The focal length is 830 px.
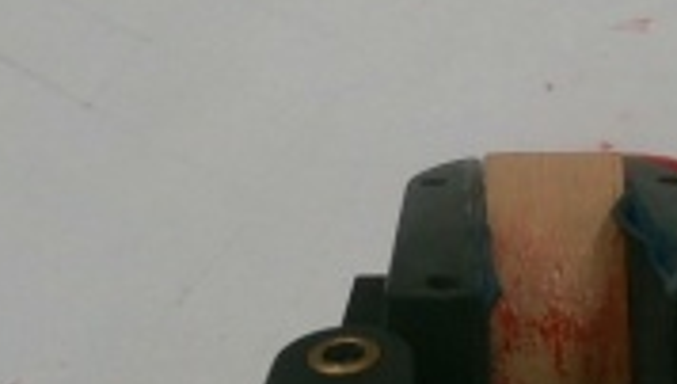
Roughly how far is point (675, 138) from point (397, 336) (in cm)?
16.4

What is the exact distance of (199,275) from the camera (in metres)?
0.25

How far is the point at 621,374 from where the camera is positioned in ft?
0.31

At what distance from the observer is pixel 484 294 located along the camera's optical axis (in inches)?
3.20

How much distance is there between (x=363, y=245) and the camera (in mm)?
235

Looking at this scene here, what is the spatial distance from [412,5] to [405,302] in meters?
0.21

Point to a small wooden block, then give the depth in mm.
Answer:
(560, 309), 98 mm

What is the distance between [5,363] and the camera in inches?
10.06

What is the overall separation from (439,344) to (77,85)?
0.25 metres

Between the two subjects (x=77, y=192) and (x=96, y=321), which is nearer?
(x=96, y=321)

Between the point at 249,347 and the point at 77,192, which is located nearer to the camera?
the point at 249,347

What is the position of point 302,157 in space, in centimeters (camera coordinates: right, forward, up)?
(-1.0, 25.9, 1.0)

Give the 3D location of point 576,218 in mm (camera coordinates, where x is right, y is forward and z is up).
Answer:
(30, 101, -3)

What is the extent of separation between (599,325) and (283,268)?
0.494 ft

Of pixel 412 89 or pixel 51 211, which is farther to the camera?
pixel 51 211

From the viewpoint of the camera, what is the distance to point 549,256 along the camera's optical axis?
0.10 meters

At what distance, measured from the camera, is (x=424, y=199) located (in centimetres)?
10.2

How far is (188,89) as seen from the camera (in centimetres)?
29.0
